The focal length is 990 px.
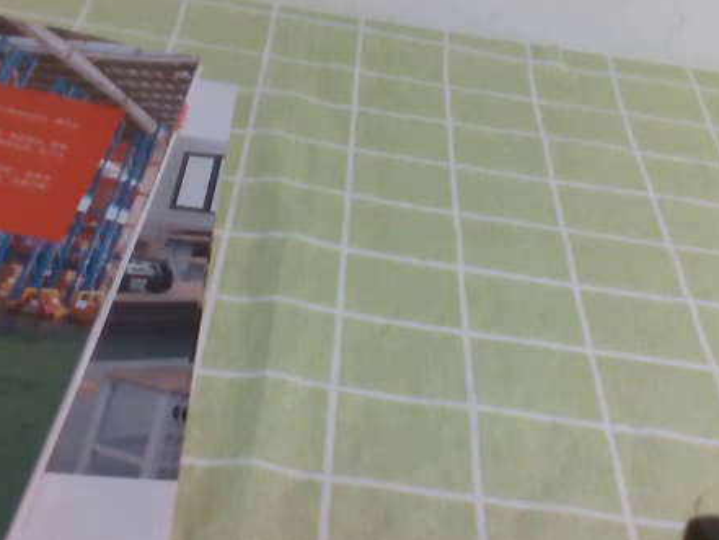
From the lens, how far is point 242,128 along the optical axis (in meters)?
0.488

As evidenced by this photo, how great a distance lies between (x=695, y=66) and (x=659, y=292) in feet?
0.891

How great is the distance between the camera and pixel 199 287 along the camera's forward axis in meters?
0.363

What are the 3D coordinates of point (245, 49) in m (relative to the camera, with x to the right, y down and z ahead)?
(-0.063, -0.122, 0.558)

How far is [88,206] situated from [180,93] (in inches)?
4.17

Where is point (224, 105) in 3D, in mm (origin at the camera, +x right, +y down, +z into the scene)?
(-64, -78, 476)

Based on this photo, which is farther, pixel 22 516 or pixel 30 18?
pixel 30 18

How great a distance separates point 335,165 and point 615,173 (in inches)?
6.28

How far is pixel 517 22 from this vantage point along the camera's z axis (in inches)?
24.92

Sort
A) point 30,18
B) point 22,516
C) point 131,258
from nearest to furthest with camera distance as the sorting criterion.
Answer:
point 22,516 < point 131,258 < point 30,18

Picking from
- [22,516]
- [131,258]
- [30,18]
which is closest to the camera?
[22,516]

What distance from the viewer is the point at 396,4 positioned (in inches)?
24.35

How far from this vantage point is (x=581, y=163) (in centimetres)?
53.5

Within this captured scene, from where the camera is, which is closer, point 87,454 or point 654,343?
point 87,454

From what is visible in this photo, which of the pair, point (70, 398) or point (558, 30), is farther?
point (558, 30)

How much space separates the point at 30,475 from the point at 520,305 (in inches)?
8.68

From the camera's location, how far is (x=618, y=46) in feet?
2.137

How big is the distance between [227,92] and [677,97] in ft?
0.984

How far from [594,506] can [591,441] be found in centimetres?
3.1

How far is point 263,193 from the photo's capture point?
0.444 meters

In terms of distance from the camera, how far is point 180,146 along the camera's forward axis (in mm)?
435

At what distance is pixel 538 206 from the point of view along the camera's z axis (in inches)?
19.37

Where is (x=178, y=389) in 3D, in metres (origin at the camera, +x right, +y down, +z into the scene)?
(-0.059, 0.039, 0.319)
